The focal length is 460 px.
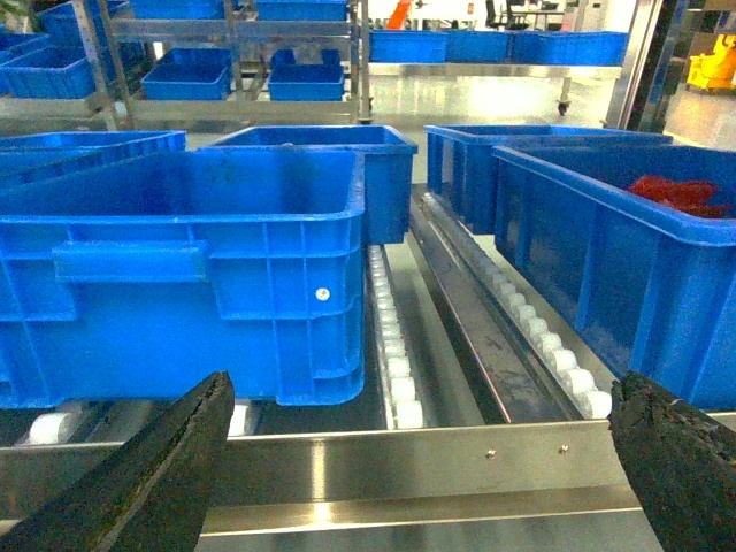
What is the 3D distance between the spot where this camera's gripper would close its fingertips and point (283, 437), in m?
0.249

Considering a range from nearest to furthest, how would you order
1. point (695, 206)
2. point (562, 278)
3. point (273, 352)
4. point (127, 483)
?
point (127, 483)
point (273, 352)
point (562, 278)
point (695, 206)

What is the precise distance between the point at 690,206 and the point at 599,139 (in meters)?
0.182

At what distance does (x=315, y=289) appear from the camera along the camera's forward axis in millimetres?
345

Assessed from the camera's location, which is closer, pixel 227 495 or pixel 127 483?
pixel 127 483

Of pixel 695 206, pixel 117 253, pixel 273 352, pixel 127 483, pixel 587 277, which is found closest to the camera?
pixel 127 483

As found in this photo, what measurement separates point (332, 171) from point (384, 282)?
192mm

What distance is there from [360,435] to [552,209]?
37.7 centimetres

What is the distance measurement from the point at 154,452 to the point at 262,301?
0.913 ft

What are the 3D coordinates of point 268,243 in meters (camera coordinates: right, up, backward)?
(-0.073, 0.031, -0.325)

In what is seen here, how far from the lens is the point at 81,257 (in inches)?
12.31

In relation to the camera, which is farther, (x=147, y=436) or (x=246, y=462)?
(x=246, y=462)

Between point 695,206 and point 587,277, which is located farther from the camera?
point 695,206

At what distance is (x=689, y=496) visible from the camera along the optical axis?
7.8 centimetres

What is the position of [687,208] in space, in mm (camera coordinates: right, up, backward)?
(450, 112, -652)

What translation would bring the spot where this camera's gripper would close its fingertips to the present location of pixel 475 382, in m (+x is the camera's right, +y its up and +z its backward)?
(0.085, -0.064, -0.318)

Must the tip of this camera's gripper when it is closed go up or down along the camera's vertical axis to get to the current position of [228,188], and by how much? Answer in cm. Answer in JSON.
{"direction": "up", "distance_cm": 17.9}

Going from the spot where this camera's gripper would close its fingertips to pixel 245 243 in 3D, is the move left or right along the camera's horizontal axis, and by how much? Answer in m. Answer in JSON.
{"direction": "left", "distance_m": 0.099}

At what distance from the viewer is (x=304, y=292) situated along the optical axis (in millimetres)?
345

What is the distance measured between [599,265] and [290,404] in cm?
32.3

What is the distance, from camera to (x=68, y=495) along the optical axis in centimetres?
6.5

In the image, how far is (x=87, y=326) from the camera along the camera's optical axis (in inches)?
13.84

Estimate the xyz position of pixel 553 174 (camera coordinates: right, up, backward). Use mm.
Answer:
(209, 130, -528)

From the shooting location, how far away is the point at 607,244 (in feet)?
1.420

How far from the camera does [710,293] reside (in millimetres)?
340

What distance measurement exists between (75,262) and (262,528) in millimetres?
235

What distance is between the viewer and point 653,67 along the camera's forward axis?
947 millimetres
